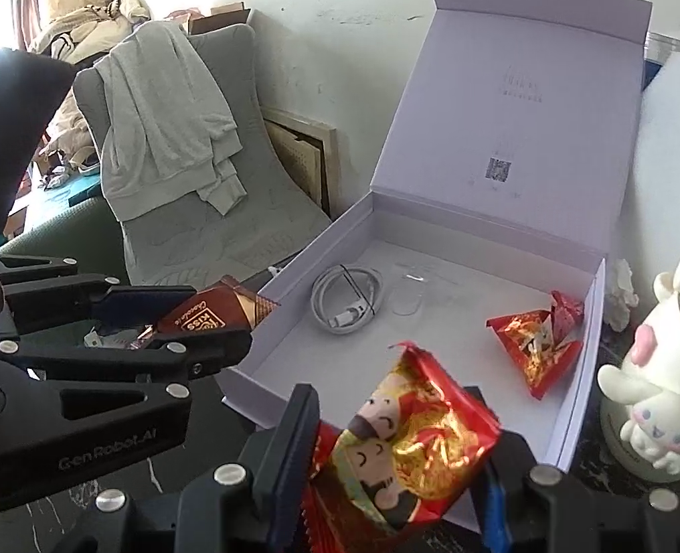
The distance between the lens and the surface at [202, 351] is 15.5 centimeters.
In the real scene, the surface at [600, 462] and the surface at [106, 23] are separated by 267.0 centimeters, point to point.
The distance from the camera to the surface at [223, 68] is 87.0 centimeters.
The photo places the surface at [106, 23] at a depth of 174.1 centimeters.
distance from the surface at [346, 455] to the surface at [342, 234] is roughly 27.7 centimeters
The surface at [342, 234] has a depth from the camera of 36.1 centimeters.
